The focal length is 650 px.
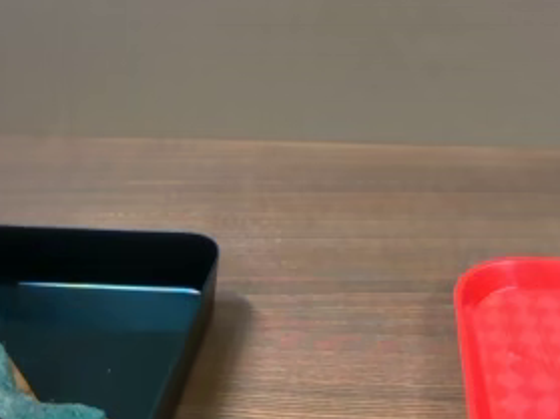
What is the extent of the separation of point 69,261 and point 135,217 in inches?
3.81

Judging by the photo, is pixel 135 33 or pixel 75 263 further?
pixel 135 33

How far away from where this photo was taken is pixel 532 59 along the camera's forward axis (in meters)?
0.560

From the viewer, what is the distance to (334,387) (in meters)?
0.336

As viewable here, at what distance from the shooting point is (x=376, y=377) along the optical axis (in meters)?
0.342

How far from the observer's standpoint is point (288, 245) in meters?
0.463

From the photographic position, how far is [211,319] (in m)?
0.393

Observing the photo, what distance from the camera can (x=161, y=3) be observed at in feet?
1.913

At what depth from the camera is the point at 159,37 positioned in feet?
1.960

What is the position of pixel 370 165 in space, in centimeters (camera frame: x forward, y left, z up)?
(57.2, -8.1, 3.9)

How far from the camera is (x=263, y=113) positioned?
0.620 meters

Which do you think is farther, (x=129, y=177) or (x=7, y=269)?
(x=129, y=177)

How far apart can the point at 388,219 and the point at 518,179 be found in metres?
0.134

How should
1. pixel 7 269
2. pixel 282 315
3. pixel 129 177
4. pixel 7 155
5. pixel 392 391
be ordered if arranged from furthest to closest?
pixel 7 155
pixel 129 177
pixel 7 269
pixel 282 315
pixel 392 391

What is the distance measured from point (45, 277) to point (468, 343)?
0.864 feet

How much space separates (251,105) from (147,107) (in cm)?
10.0

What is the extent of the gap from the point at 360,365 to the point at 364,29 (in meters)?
0.328

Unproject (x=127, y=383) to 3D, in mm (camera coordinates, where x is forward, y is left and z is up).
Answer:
(344, 78, -90)

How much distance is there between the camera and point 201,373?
0.351m

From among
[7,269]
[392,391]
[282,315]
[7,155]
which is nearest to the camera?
[392,391]

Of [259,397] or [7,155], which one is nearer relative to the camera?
[259,397]

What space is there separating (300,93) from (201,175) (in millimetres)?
122

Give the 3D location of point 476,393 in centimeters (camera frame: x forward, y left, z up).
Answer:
(32.1, -10.0, -9.4)
